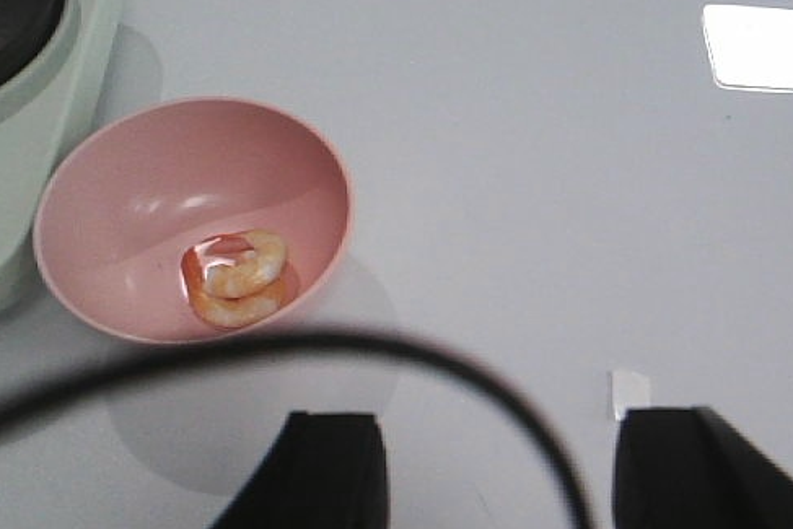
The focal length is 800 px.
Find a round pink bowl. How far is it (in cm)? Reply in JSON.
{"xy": [189, 170], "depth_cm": 40.4}
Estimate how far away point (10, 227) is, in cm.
34.2
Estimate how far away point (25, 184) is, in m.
0.355
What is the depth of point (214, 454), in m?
0.358
